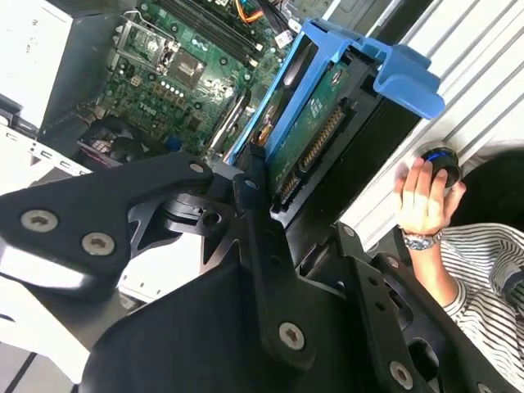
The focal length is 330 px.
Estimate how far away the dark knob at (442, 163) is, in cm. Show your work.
Real size: about 6.3 cm
Edges: (435, 148), (453, 184)
Size in the image = sqrt((453 - 435)^2 + (184 - 148)^2) = 40 px
Distance from the camera = focal length * real size / size in the image = 330 * 6.3 / 40 = 52.0 cm
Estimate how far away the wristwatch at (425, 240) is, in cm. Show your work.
Real size: about 6.2 cm
Edges: (404, 240), (440, 240)
Size in the image = 440 - 404 = 36 px
Distance from the camera = focal length * real size / size in the image = 330 * 6.2 / 36 = 56.8 cm
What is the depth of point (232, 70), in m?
0.451
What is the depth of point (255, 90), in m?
0.466
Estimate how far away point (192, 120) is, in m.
0.491
